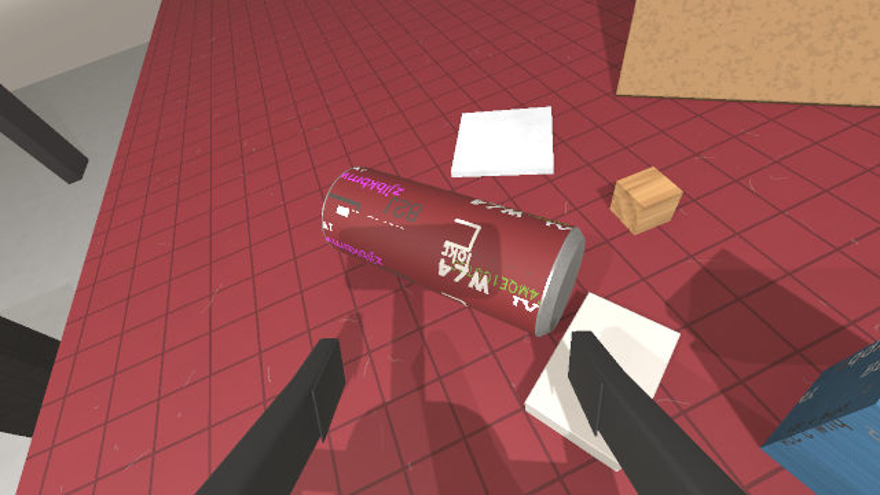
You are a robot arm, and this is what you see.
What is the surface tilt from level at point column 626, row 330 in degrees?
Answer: 0 deg.
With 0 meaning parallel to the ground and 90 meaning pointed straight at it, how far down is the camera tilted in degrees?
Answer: 51 deg.
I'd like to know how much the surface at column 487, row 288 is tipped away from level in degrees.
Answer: 60 deg.
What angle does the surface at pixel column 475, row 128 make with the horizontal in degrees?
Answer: 0 deg.
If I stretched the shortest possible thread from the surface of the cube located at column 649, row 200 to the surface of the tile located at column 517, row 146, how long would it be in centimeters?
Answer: 4.6 cm.
